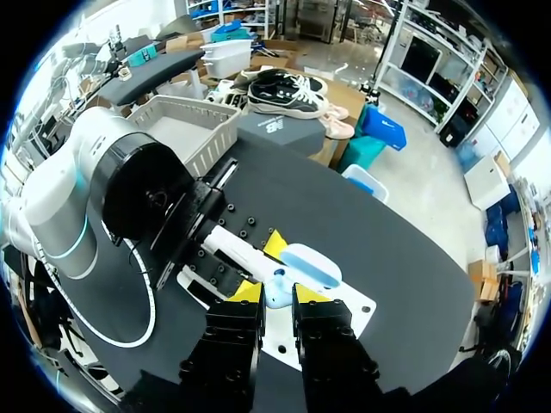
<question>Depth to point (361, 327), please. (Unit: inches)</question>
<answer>It's 9.1 in away.</answer>
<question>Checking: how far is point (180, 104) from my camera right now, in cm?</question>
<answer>I'd say 35.6 cm.</answer>
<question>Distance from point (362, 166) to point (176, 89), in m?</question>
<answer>Around 2.095 m.</answer>
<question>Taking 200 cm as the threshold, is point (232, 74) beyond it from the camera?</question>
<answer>no</answer>
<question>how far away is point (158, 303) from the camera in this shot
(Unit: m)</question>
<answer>Around 0.237 m.</answer>
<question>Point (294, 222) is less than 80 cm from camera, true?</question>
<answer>yes</answer>
